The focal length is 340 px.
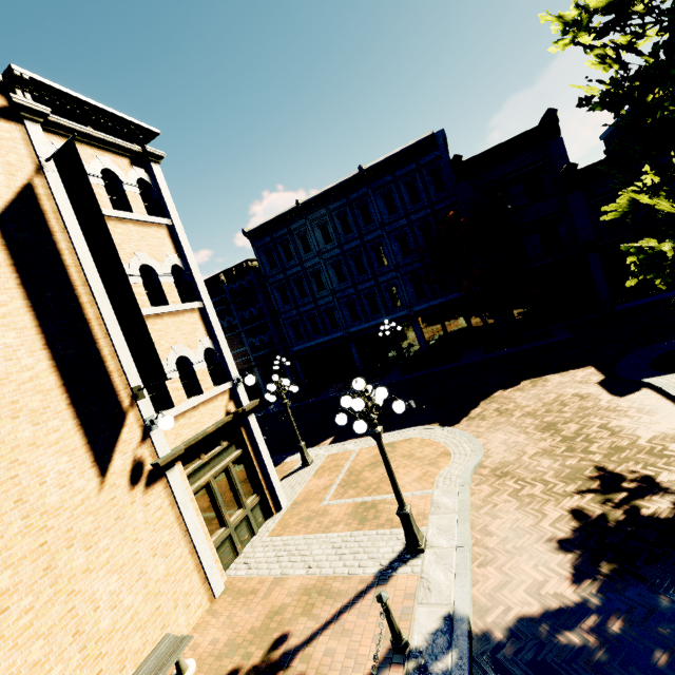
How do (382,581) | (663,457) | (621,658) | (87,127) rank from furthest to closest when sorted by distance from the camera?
(87,127), (663,457), (382,581), (621,658)

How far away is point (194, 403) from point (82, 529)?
11.0ft

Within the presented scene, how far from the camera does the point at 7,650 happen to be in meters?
4.68

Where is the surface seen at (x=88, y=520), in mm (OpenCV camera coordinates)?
(-4374, 3209, 5918)

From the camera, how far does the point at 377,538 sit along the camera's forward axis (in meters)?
7.60

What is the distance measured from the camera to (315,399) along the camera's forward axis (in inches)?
930

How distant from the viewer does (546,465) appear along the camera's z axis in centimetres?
823

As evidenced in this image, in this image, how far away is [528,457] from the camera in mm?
8812

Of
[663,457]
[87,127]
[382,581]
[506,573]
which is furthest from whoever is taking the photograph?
[87,127]

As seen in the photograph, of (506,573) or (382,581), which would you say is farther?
(382,581)

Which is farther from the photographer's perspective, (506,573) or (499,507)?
(499,507)

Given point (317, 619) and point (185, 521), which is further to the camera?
point (185, 521)

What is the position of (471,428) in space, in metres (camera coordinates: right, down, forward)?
(4.57, 3.10, 11.47)

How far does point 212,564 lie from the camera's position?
7.70 meters

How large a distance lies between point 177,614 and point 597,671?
7080mm

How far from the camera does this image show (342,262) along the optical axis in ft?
80.5

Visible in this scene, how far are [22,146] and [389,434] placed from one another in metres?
13.0

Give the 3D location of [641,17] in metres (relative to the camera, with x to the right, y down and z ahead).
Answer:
(6.35, -6.68, 7.05)

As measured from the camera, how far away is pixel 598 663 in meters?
4.20

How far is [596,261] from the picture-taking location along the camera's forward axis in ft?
61.2

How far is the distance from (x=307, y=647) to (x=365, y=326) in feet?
65.3

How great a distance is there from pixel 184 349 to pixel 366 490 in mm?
6434

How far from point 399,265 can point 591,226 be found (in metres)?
10.8
